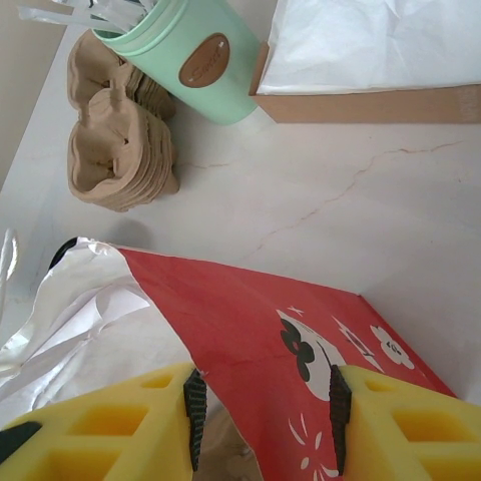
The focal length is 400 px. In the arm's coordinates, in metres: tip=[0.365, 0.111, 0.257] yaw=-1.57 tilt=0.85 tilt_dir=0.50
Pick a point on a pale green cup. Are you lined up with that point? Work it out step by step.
Pale green cup: at (209, 79)
Where the gripper would land if lowered straight down: (407, 358)
Gap right in the image ≈ -0.158 m
Gap up in the image ≈ 0.253 m
Image right, in the arm's axes = (cos(yaw), sin(yaw)) = (cos(-1.57), sin(-1.57)) = (0.001, -1.000)
Image up, in the arm's axes = (-sin(yaw), cos(yaw)) = (1.000, 0.001)
Move = gap right × image right + gap up × image up = -0.158 × (0.001, -1.000) + 0.253 × (1.000, 0.001) = (0.253, 0.158) m
Target = tip + move = (0.365, 0.111) + (0.253, 0.158) = (0.618, 0.269) m
Distance to move = √(0.253² + 0.158²) = 0.298 m
Lined up (within 0.02 m)? 0.298 ≥ 0.02, so no
